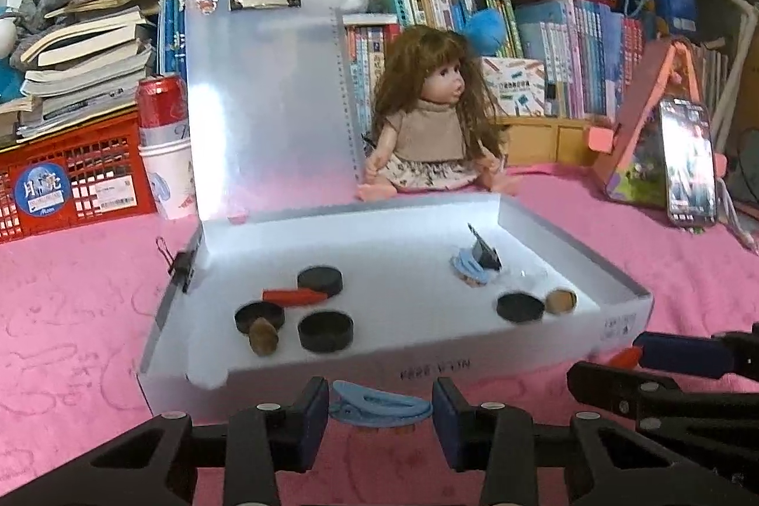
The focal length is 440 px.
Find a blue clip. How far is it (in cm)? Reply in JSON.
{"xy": [380, 411], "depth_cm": 14.7}
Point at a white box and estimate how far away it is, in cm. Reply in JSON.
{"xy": [561, 335], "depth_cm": 22.7}
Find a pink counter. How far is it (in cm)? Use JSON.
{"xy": [35, 353], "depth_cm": 24.5}
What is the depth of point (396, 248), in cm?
38.3
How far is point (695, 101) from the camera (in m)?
0.430
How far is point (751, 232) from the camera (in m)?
0.449
